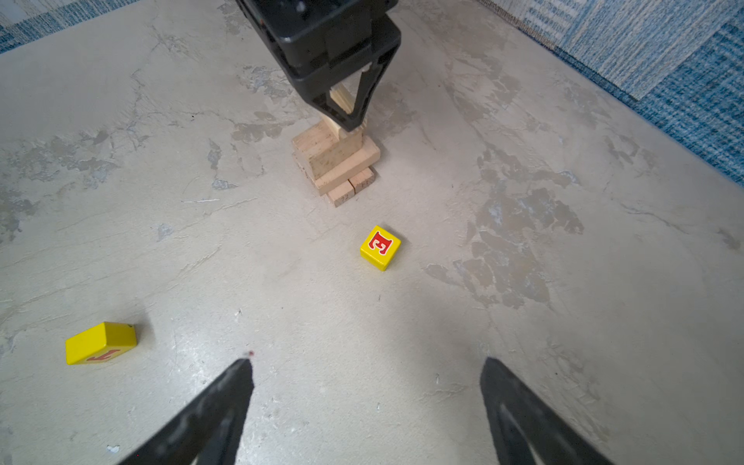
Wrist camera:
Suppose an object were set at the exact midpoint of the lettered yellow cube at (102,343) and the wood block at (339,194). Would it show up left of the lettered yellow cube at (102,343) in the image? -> no
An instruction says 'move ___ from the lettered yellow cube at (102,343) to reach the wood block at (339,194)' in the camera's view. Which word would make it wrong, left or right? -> left
